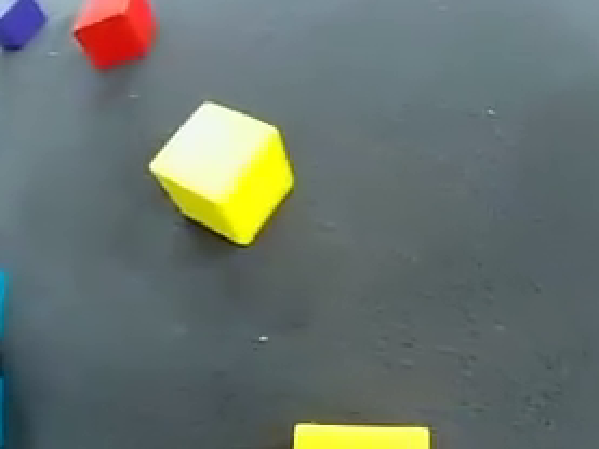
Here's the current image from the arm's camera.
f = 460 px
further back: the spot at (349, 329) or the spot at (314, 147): The spot at (314, 147).
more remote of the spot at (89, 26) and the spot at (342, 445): The spot at (89, 26).
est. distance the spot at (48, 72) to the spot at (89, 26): 6.0cm.
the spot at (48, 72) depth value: 23.2cm.
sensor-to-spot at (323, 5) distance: 21.1cm.
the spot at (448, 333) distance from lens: 12.9cm.
